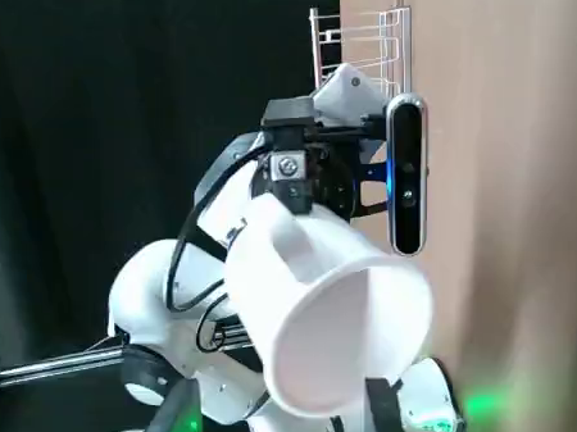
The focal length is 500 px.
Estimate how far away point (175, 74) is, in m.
1.380
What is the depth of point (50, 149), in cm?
137.9
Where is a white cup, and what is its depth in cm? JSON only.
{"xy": [336, 310], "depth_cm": 33.2}
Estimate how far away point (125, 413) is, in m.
1.337
